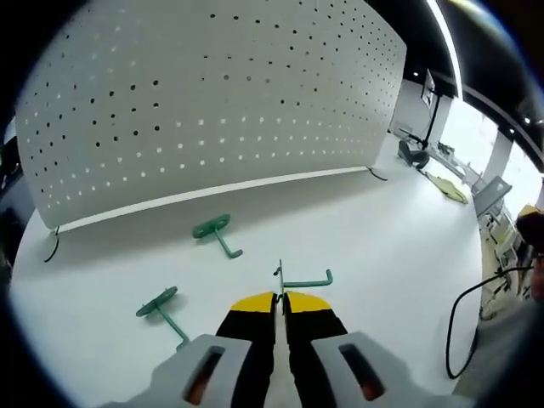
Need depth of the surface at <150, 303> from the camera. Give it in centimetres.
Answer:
10 centimetres
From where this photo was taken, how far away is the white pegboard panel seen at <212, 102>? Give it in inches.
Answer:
6 inches
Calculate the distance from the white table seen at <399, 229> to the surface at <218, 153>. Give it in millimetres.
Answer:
294 millimetres
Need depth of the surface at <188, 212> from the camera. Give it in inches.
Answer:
8 inches
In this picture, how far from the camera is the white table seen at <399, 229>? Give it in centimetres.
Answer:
24 centimetres
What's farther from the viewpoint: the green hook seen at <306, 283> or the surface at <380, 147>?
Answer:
the surface at <380, 147>
